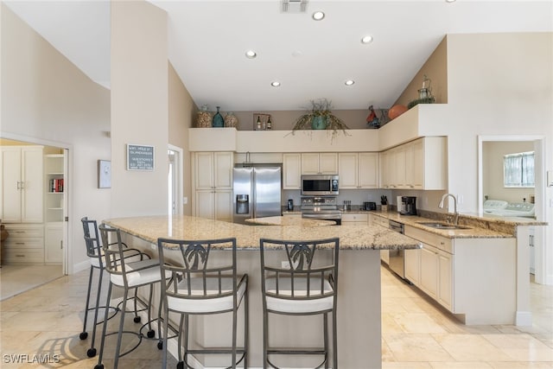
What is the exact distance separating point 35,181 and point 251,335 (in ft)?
16.6

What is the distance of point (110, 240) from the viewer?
10.9ft

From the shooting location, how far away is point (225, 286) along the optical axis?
6.01ft

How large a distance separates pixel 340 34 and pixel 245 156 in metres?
2.76

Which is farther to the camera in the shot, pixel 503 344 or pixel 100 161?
pixel 100 161

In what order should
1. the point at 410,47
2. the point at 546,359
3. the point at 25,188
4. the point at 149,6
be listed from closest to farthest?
the point at 546,359 → the point at 149,6 → the point at 410,47 → the point at 25,188

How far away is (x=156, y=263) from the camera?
2.31 metres

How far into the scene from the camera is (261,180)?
5.21 meters

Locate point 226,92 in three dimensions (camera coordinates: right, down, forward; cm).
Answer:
(-89, -166, 521)

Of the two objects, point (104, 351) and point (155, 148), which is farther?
point (155, 148)

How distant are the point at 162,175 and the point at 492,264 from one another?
370cm

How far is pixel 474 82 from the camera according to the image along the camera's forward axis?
3857mm

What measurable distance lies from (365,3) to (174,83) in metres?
2.86

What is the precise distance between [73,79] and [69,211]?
2137 millimetres

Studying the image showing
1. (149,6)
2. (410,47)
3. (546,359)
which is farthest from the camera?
(410,47)

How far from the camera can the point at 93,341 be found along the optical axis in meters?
2.45

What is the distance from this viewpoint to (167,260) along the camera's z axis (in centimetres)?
236

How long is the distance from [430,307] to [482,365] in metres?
1.10

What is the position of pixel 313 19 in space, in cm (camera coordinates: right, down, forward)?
(47, -210, 369)

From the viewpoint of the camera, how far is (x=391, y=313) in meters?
3.18

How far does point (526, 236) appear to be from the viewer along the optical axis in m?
2.86

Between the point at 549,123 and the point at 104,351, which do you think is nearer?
the point at 104,351

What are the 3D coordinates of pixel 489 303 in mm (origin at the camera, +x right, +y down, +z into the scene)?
(2132, 1193, 2900)
